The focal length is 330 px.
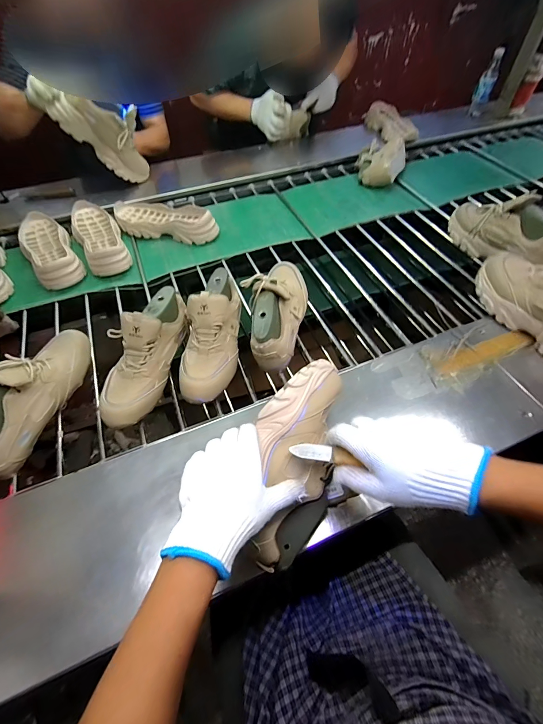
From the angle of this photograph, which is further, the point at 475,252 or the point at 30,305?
the point at 475,252

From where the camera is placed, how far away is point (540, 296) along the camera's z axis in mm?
608

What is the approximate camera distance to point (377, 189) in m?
1.100

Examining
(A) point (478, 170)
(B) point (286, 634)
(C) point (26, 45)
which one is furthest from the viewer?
(A) point (478, 170)

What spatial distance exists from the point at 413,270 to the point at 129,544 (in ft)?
2.851

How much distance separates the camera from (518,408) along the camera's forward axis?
1.873 ft

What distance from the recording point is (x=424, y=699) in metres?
0.377

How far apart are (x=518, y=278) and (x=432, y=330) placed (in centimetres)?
18.0

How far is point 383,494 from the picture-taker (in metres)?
0.351

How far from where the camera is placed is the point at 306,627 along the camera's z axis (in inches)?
20.20

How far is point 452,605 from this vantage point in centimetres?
54.7

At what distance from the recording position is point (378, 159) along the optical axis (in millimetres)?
1058

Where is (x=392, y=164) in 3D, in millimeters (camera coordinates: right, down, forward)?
(382, -624, 1033)

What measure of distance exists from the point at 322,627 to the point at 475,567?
79.2 centimetres

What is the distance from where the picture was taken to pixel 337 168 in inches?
46.28

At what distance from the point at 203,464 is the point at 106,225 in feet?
2.769

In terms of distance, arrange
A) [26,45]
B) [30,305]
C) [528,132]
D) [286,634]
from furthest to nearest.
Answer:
1. [528,132]
2. [26,45]
3. [30,305]
4. [286,634]

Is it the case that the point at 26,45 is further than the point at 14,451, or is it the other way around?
the point at 26,45

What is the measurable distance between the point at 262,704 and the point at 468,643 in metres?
0.294

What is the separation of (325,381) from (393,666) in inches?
16.05

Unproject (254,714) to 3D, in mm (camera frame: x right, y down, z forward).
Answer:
(-22, 463, 428)

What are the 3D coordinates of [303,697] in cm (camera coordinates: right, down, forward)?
(4.3, 44.5, 43.3)
